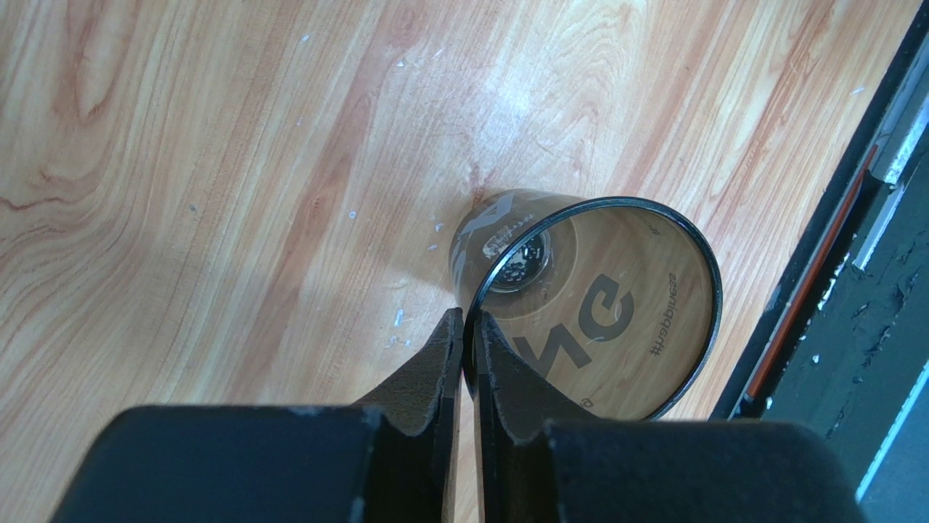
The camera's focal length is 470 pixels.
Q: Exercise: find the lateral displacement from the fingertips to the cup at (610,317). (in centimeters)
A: right 5.5 cm
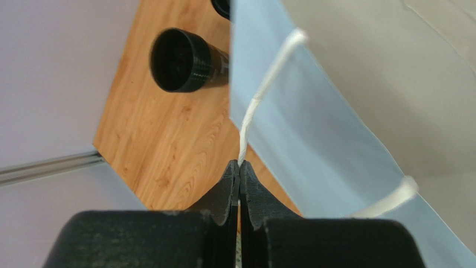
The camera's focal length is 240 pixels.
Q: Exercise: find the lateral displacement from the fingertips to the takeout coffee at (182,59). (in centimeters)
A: left 9.6 cm
